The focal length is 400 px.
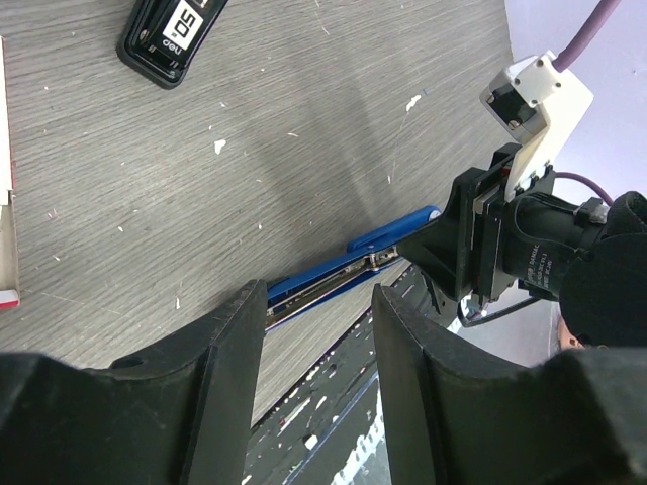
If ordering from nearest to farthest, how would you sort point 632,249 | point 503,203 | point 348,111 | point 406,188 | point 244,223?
point 632,249, point 503,203, point 244,223, point 348,111, point 406,188

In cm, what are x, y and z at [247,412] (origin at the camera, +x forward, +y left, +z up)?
(11.4, 2.2, -4.9)

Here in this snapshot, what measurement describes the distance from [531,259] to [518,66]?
0.112 meters

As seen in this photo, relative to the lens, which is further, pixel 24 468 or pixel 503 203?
pixel 503 203

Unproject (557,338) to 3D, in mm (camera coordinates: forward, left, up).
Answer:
(790, -469, -191)

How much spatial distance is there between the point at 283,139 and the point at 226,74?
0.199ft

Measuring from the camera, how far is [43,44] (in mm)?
195

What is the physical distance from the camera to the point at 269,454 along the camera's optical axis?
12.04 inches

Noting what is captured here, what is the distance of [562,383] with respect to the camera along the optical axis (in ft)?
0.126

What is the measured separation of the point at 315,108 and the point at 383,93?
0.306 ft

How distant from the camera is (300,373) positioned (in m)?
0.325

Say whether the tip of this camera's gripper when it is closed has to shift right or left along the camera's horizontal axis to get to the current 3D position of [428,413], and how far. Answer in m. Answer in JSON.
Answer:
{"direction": "right", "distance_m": 0.021}

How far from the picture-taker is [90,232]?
21.4 cm

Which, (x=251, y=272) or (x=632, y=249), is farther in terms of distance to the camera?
(x=251, y=272)

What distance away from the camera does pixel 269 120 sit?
290mm

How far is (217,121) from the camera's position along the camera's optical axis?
10.32 inches

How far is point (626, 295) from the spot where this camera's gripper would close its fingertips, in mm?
120

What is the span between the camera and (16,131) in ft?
0.621

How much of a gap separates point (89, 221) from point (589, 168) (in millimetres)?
701

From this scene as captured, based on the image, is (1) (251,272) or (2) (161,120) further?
(1) (251,272)

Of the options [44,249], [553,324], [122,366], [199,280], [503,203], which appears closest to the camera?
[122,366]

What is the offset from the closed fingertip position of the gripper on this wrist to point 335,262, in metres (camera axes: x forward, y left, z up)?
(0.171, -0.011, 0.002)

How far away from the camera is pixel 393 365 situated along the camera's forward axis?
0.340ft

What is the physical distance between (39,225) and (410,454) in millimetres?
205

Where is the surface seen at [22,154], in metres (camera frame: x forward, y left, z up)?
(0.191, 0.147, 0.044)

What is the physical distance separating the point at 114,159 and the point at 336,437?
289mm

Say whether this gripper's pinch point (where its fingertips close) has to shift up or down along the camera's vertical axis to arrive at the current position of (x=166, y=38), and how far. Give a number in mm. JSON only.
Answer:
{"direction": "up", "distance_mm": 122}
